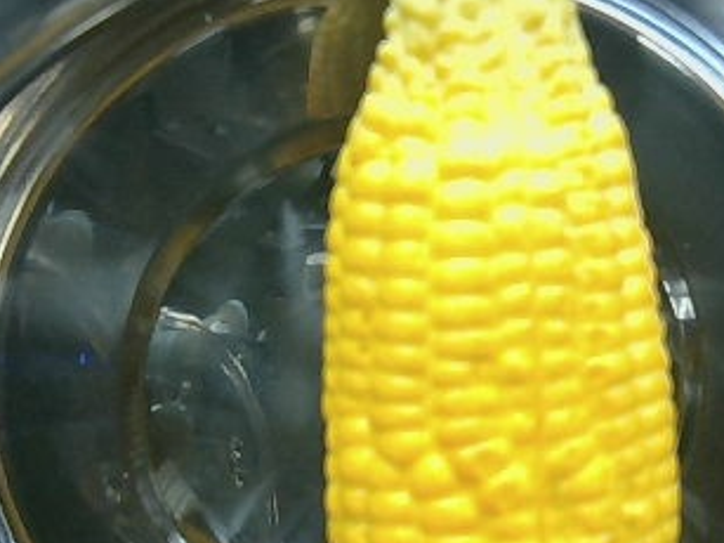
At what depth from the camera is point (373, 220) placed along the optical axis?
12.6cm

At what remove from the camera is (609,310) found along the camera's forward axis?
123 mm

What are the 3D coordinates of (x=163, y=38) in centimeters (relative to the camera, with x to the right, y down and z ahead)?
(-3.7, -4.3, 20.6)

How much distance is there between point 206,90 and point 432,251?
0.354ft

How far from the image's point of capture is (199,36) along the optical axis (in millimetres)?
206

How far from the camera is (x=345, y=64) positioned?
7.89 inches

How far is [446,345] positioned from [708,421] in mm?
155

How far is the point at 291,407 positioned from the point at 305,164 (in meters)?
0.06

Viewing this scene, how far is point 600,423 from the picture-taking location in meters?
0.12

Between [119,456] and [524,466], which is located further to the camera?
[119,456]

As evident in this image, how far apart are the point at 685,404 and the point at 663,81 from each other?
0.279 feet

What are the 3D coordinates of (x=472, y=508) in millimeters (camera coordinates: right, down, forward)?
(13, 27, 124)

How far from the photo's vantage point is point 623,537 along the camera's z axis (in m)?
0.12

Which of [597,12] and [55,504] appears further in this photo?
[55,504]

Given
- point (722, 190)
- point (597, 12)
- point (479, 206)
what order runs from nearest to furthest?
point (479, 206)
point (597, 12)
point (722, 190)

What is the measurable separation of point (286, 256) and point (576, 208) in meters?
0.14

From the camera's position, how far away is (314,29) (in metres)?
0.20

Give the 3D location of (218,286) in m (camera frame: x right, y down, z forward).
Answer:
(-0.033, 0.004, 0.256)

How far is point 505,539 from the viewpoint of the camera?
4.85 inches

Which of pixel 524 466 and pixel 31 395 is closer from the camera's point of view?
pixel 524 466

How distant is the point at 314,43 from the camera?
0.647 feet

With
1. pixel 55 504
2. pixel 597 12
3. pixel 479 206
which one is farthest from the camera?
pixel 55 504

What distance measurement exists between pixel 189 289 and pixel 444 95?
0.14 m
